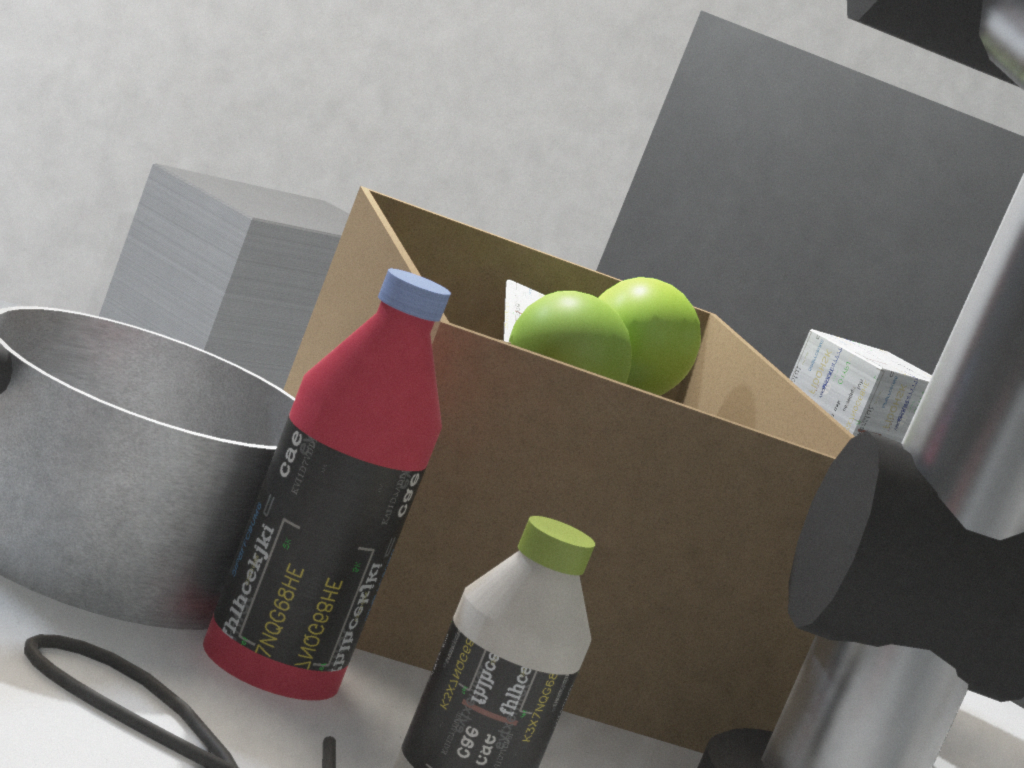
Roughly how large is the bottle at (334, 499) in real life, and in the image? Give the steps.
Actual span ~ 19.9 cm
Opposite edges: (262, 689), (420, 277)
Span in the image = sqrt((420 - 262)**2 + (689 - 277)**2) = 441 px
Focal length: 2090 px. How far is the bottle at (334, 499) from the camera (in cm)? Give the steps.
Depth = focal length * actual span / span in the image = 2090 * 19.9 / 441 = 94.3 cm
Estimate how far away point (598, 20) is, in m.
4.735
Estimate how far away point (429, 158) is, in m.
4.664
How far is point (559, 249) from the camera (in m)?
4.902
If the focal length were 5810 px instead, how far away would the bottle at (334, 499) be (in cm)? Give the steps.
Depth = focal length * actual span / span in the image = 5810 * 19.9 / 441 = 262.2 cm
